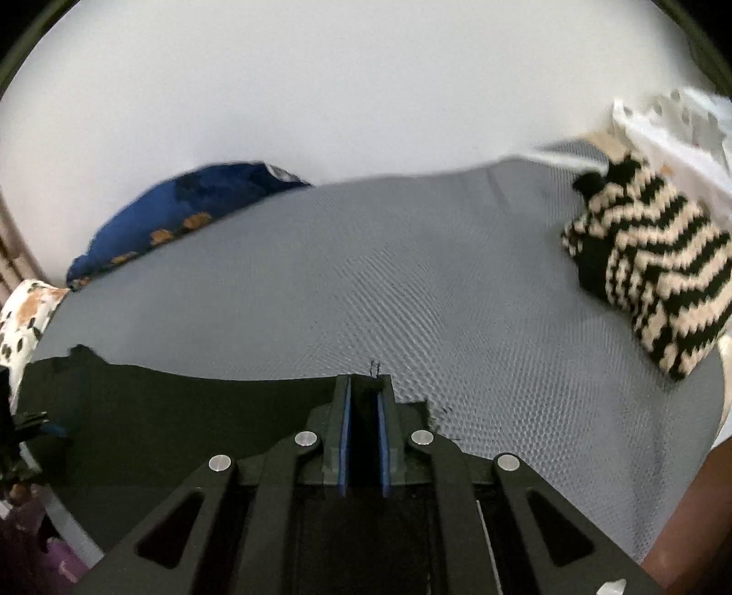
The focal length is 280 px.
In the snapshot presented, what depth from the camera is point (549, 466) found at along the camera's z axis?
145 mm

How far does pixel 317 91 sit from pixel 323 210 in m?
0.221

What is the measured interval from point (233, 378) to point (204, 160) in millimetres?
460

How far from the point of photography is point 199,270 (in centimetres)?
34.4

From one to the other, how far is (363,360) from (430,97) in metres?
0.424

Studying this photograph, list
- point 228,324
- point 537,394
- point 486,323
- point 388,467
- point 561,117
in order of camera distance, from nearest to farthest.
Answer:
point 388,467 < point 537,394 < point 486,323 < point 228,324 < point 561,117

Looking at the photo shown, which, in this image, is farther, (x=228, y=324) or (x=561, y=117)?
(x=561, y=117)

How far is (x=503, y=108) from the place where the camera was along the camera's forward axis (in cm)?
34.2

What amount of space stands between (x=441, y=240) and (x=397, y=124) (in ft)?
0.839

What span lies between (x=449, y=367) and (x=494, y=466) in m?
0.133

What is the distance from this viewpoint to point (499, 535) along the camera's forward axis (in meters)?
0.047

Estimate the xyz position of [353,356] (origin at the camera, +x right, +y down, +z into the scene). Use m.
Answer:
(-0.006, 0.032, 0.205)

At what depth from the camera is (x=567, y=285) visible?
255mm

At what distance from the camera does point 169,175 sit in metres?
0.444

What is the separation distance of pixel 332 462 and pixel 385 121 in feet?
1.569

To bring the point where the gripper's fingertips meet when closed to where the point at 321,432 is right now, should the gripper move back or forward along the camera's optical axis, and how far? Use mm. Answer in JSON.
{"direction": "back", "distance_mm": 43}

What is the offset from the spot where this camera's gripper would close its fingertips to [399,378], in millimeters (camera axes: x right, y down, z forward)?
(24, 8, 56)

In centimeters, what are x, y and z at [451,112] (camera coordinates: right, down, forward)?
(14.6, -32.9, 36.4)

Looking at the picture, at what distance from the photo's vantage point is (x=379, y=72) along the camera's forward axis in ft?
1.066

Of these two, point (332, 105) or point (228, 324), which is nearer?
point (228, 324)

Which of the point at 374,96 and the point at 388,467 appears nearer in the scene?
the point at 388,467

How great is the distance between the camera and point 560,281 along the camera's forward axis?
26.1 cm

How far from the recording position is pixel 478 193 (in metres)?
0.380

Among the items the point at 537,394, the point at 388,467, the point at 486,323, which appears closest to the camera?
the point at 388,467

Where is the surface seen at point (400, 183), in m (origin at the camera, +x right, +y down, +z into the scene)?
(0.056, -0.191, 0.385)

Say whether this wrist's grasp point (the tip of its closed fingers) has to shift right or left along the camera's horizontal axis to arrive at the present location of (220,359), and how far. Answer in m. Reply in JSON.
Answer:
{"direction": "left", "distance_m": 0.129}

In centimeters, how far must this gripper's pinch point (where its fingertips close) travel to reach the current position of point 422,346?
8.3
